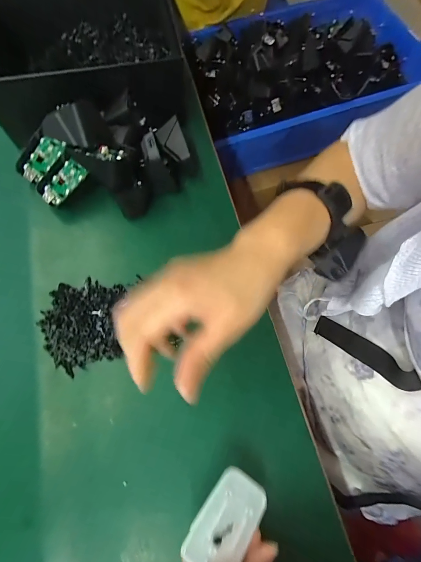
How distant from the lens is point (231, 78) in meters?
0.63

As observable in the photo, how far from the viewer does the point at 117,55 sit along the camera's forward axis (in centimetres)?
40.5

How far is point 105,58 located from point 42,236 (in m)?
0.27

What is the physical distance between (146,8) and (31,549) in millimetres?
636

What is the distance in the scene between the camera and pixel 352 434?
0.32 metres

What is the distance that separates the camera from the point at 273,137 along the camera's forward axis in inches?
25.71

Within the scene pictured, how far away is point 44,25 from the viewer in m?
0.40

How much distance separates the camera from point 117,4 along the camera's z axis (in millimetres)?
392

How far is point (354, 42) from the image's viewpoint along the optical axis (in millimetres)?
636

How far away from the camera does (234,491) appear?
22.7 cm

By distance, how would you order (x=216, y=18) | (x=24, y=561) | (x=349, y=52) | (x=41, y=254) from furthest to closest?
1. (x=216, y=18)
2. (x=349, y=52)
3. (x=41, y=254)
4. (x=24, y=561)

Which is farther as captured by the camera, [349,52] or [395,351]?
[349,52]

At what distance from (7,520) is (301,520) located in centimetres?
26.8

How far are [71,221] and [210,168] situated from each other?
0.19 m

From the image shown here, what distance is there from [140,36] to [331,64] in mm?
498

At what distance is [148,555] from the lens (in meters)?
0.23

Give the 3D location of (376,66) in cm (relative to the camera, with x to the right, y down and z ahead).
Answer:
(40.7, -52.5, 69.3)

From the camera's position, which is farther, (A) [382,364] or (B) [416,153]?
(A) [382,364]

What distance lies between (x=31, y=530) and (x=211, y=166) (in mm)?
431

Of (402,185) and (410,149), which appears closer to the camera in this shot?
(410,149)

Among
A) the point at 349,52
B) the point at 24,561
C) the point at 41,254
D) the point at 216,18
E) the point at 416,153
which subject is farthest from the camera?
the point at 216,18

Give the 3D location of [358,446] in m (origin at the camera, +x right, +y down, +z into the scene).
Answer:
(0.166, 0.185, 0.317)

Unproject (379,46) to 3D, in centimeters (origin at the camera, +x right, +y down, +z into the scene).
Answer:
(43.0, -59.6, 72.1)
